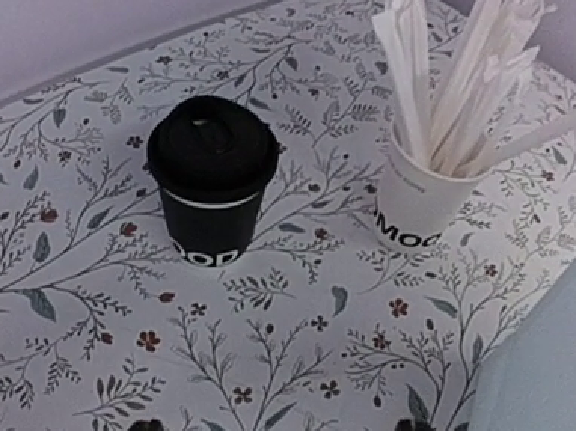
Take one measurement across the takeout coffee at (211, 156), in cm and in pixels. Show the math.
Actual size ≈ 11.5 cm
Opposite edges: (178, 249), (231, 101)
Apparent size = sqrt((231 - 178)^2 + (249 - 101)^2) = 157 px
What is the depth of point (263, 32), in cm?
66.1
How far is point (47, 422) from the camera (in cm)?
30.1
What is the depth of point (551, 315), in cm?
27.2
